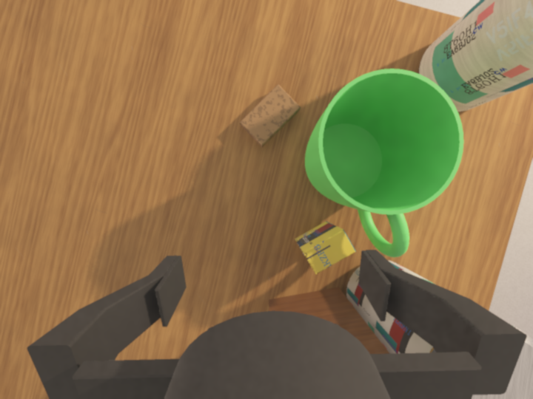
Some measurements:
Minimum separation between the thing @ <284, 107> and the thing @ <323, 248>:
9.4 cm
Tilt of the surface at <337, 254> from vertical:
90 degrees
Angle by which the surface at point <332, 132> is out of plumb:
90 degrees
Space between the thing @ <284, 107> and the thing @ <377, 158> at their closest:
2.6 cm
